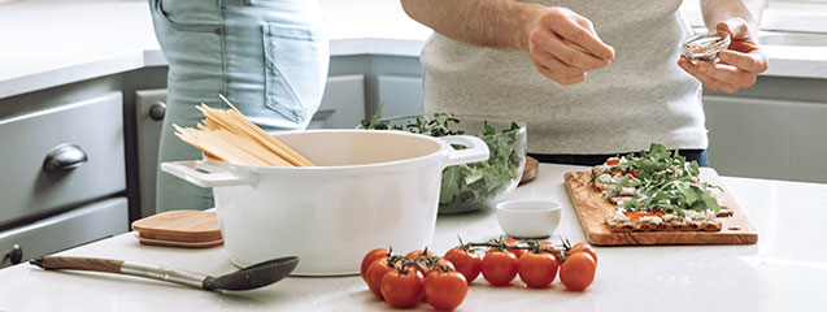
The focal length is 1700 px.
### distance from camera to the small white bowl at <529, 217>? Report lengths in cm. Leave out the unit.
201.4

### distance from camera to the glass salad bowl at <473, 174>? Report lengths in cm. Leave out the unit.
211.5

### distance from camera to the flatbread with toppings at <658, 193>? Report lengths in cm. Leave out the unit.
206.9

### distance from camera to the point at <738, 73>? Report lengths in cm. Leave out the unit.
231.1

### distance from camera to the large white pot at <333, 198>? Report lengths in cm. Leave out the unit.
183.8

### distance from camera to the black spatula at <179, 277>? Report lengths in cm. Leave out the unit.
186.0

